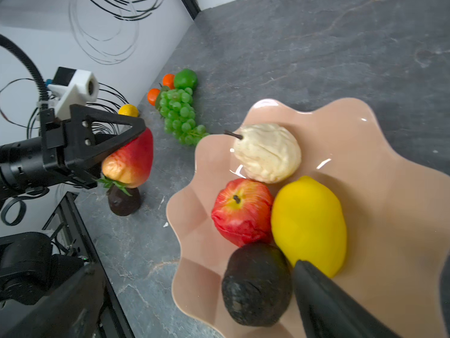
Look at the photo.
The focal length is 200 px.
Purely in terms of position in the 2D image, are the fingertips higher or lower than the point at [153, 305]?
higher

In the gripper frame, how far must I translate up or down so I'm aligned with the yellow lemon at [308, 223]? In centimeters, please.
down: 3.4 centimeters

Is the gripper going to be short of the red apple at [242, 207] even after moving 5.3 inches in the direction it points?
no

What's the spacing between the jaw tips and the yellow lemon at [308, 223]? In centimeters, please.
roughly 11.9 centimeters

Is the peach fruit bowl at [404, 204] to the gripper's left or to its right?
right

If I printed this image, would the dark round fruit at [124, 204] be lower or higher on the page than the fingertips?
higher

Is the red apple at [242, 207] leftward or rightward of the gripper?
right

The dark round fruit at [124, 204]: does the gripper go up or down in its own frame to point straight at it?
down

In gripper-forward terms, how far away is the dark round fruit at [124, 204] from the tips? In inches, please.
roughly 9.3 inches

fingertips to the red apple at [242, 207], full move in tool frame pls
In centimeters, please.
right: 4.8 centimeters, then down: 4.6 centimeters, then forward: 9.7 centimeters

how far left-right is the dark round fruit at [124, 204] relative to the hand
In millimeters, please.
left: 131 millimeters

